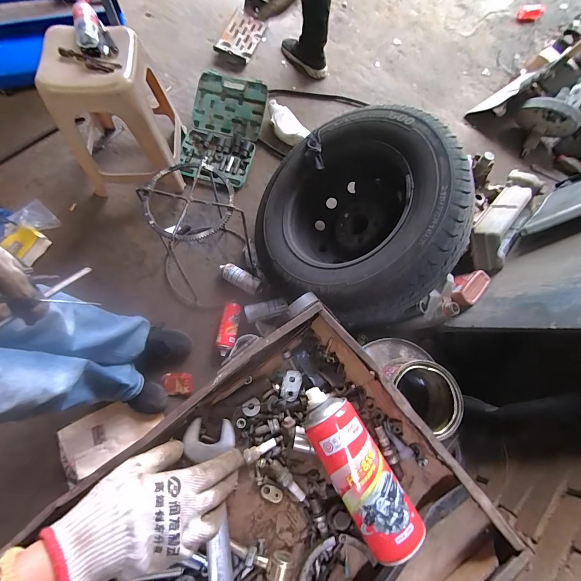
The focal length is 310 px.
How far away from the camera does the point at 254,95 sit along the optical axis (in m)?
1.331

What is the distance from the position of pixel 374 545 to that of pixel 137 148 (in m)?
1.566

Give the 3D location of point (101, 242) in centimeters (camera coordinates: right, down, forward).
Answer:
(-74.5, -19.1, 121.4)

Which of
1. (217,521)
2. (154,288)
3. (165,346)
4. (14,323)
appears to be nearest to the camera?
(217,521)

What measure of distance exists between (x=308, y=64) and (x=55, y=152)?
48.07 inches

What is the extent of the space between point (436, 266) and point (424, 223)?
0.112m

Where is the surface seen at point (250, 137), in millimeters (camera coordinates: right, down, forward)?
(-177, -685, 1377)

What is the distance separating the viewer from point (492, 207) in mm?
1043

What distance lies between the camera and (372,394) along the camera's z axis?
421 mm

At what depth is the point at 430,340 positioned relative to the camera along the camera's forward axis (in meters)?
1.103

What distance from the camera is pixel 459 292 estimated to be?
3.171ft

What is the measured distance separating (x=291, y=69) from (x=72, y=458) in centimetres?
183.8

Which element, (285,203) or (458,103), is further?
(458,103)

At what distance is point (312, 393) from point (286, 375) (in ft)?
0.191

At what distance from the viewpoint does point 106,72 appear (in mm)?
886

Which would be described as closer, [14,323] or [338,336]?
[338,336]

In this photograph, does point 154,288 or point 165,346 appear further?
point 154,288

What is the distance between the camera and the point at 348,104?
1.491 metres

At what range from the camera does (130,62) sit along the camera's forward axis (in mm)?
923

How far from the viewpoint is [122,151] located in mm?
1347

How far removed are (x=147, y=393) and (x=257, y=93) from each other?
1.282m

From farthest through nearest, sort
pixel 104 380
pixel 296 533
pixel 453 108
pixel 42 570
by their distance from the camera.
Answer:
pixel 453 108 > pixel 104 380 > pixel 296 533 > pixel 42 570

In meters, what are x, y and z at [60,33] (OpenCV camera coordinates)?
(-0.654, -0.730, 0.874)
